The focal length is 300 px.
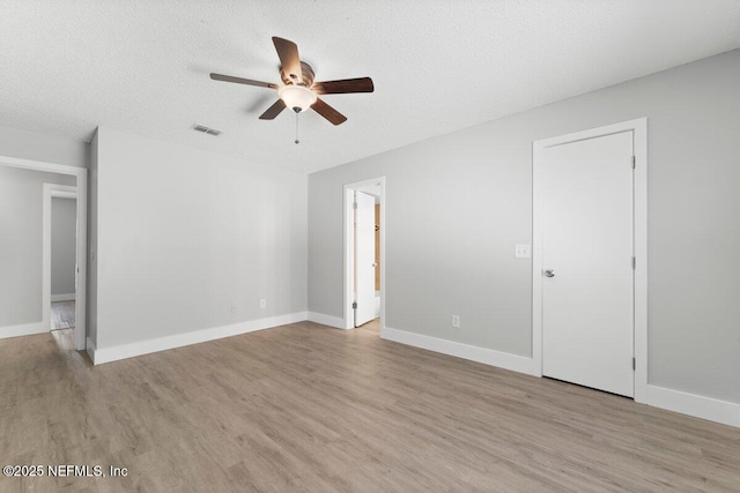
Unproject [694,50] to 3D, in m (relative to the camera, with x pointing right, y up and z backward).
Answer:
(2.20, 1.33, -2.04)

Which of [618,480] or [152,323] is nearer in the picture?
[618,480]

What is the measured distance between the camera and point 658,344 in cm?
230

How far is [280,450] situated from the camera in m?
1.81

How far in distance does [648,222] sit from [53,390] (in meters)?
5.08

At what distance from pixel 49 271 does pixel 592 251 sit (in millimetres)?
6920

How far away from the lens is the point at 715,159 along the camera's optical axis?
6.94 ft

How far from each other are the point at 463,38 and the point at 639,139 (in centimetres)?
167

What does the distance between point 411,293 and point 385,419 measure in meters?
1.84

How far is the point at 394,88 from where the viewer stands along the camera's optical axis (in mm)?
2490

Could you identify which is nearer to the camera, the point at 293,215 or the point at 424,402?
the point at 424,402

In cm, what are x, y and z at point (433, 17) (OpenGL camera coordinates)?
(37, 133, -175)

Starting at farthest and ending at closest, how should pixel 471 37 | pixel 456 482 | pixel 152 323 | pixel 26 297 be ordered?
pixel 26 297
pixel 152 323
pixel 471 37
pixel 456 482

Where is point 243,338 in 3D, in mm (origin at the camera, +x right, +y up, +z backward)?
(-1717, -1254, -4090)

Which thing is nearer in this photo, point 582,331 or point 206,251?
point 582,331

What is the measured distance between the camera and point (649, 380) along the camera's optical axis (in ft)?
7.63

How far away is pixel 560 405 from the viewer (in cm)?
232

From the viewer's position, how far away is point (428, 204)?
3668 mm

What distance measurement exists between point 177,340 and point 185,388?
1.35 m

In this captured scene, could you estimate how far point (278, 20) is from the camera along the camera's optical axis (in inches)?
69.1

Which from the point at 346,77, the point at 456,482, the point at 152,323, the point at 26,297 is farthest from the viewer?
the point at 26,297

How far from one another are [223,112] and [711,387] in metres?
4.51

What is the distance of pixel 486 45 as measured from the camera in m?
1.97
